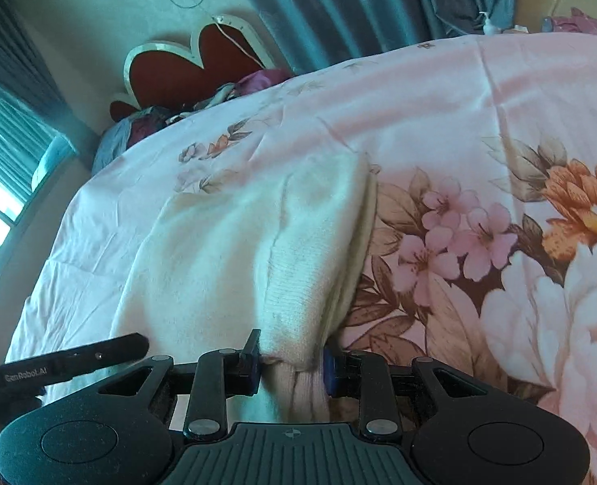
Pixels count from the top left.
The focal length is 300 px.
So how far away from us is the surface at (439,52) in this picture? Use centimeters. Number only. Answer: 28.0
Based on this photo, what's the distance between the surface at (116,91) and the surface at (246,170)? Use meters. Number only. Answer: 2.196
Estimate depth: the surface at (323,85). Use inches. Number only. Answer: 13.4
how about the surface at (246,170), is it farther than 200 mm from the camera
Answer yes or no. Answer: yes
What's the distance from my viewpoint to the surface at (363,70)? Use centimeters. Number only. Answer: 32.2
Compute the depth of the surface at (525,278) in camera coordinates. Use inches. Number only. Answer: 4.8
